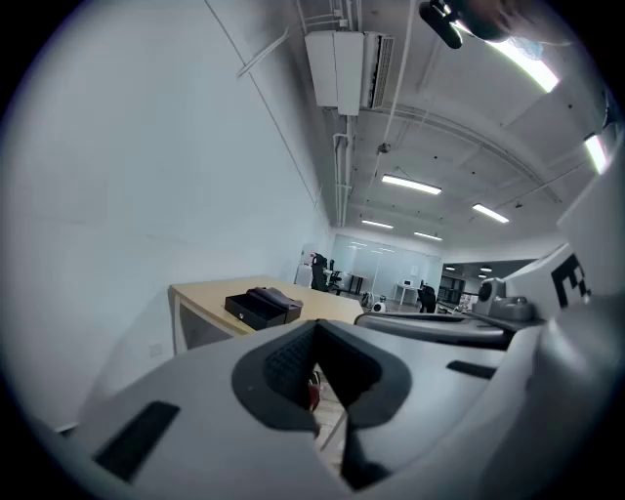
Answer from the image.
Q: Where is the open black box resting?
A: The open black box is on the light-coloured table by the wall.
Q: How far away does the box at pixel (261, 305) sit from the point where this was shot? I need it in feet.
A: 2.0 feet
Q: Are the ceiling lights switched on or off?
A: On
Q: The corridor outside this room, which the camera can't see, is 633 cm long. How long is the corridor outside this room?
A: The corridor outside this room is 633 cm long.
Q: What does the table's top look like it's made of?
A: Pale wood or wood laminate
